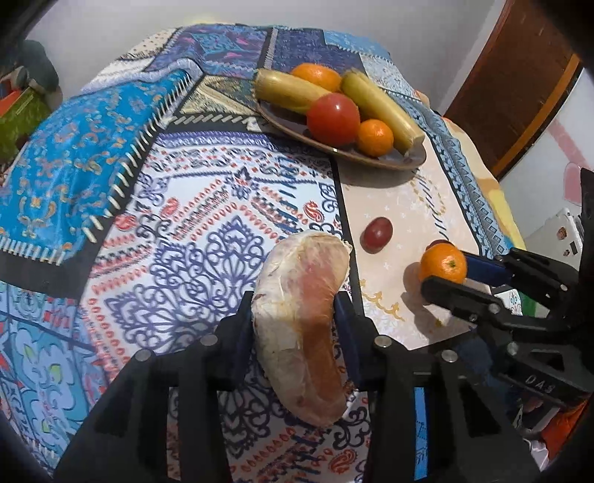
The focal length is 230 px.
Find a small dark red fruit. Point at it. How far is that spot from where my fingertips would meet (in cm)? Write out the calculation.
Where the fingertips would meet: at (297, 298), depth ≈ 13.1 cm
Small dark red fruit: at (378, 232), depth ≈ 15.2 cm
Ahead = object depth - fingertip depth = 15.2 - 13.1 = 2.1 cm
Right of the fingertips ≈ 5.6 cm
Down from the fingertips ≈ -4.0 cm
Total distance = √(ahead² + right² + down²) = √(2.1² + 5.6² + (-4.0)²) = 7.2 cm
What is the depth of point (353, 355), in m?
0.077
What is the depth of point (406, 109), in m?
0.316
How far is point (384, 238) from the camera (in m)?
0.152
